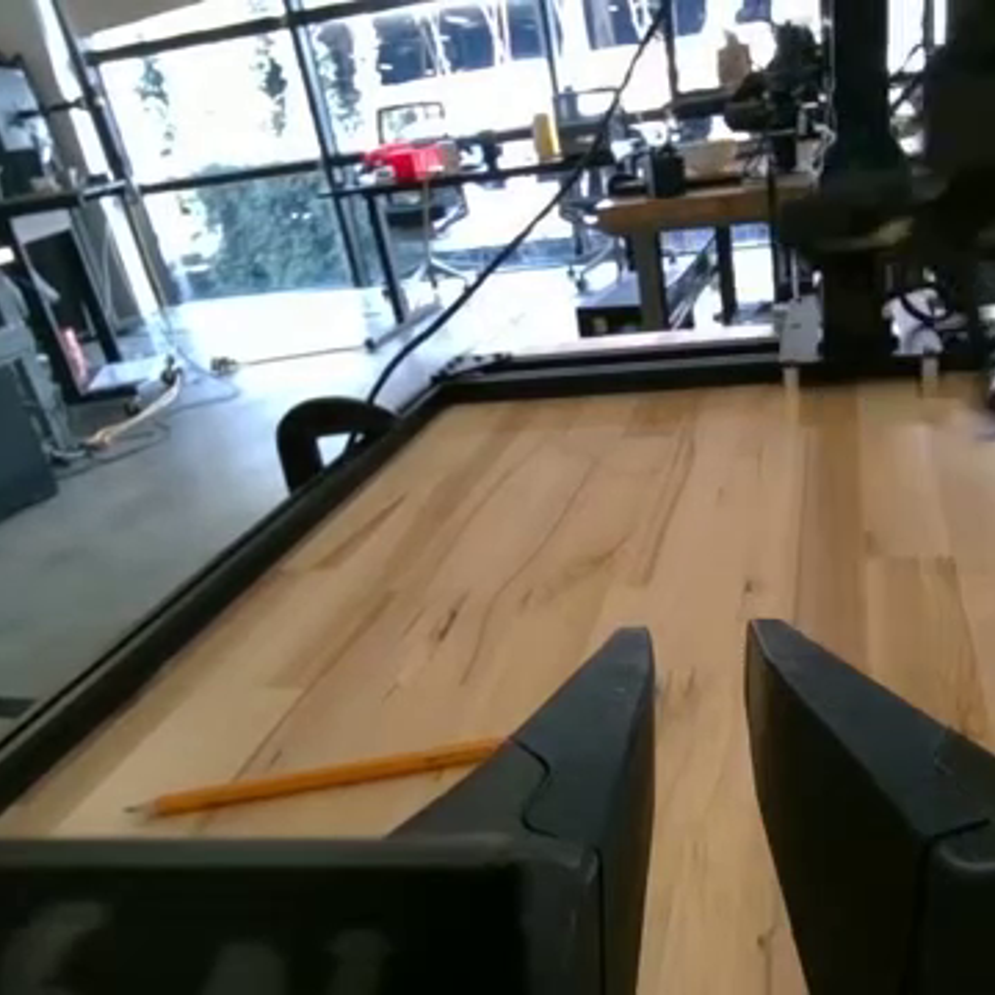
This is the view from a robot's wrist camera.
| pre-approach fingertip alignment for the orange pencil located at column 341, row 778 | left: 5 inches, down: 7 inches |
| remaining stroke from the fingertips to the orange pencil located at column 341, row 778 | 8 inches |
